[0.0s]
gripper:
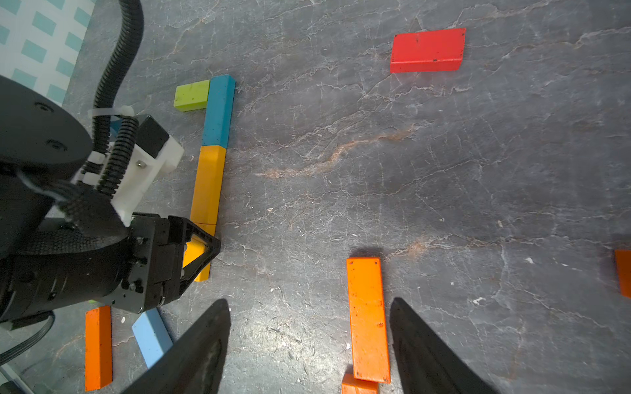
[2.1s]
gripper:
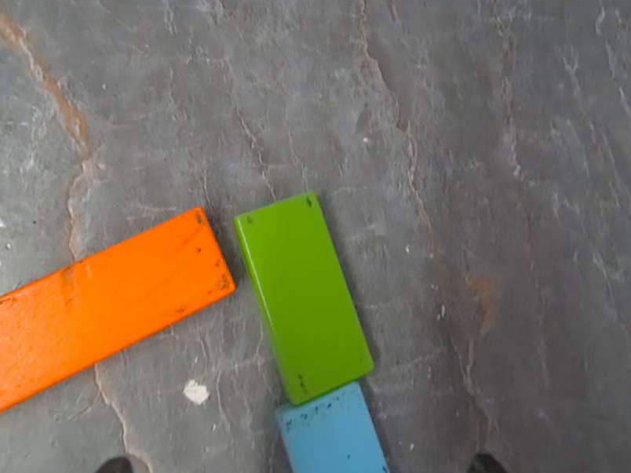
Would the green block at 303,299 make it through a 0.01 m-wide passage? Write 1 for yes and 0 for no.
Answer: 0
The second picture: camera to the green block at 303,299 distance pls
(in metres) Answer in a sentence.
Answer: It's roughly 0.175 m from the lens.
